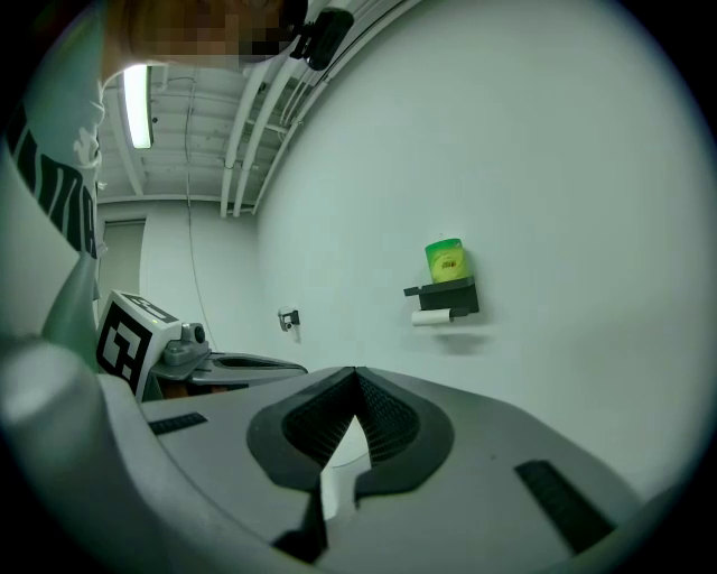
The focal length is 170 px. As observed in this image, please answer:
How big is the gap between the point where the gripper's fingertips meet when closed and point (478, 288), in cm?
44.1

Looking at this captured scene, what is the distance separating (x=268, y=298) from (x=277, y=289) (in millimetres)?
392

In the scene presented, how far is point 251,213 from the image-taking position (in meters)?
1.99

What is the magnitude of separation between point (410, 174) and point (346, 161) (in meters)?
0.40

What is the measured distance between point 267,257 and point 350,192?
1430mm

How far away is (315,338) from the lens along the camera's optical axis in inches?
40.97

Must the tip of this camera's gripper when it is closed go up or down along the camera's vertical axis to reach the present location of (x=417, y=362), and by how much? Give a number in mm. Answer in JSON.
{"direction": "down", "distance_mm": 227}

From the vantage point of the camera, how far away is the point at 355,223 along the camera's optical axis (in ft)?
2.37

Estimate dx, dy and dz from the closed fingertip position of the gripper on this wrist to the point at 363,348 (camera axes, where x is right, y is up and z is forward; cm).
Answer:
(5.7, -24.6, 61.5)

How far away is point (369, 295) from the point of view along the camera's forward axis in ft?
2.25

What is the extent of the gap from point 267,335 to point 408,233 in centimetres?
198.8

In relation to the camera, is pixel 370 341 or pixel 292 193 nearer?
pixel 370 341

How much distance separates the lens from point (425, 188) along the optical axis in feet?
1.56

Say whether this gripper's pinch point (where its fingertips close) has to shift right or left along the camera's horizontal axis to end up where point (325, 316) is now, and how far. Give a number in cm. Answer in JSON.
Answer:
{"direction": "left", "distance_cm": 14.6}

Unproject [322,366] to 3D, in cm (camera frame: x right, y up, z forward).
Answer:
(-19.5, -54.6, 100.6)

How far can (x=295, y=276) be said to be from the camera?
1.23m

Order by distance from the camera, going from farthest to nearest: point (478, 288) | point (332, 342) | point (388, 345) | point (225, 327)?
point (225, 327), point (332, 342), point (388, 345), point (478, 288)

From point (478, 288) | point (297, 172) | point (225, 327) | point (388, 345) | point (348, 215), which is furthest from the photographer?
point (225, 327)

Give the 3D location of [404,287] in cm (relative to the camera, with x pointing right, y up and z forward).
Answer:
(18.0, -2.1, 56.0)

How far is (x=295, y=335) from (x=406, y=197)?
1.24 metres

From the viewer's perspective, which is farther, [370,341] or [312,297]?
[312,297]

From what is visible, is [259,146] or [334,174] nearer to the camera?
[334,174]

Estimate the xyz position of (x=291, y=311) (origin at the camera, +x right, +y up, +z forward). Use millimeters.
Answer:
(-487, -240, 1299)

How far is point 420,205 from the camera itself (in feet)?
1.62

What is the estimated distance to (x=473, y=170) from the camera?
0.36 m

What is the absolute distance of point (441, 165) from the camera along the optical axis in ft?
1.39

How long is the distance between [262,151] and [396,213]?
165.2 centimetres
